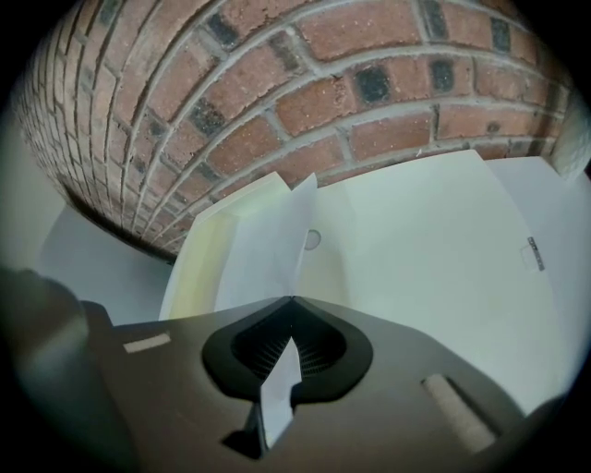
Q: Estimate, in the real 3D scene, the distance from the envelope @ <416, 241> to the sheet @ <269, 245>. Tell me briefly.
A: 0.181 m
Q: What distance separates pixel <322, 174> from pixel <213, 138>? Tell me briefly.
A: I get 0.158 m.
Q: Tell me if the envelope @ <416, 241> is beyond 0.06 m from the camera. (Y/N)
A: Y
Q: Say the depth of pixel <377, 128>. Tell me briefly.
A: Roughly 0.126 m from the viewpoint.
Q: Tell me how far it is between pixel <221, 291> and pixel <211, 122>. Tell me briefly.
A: 0.255 m
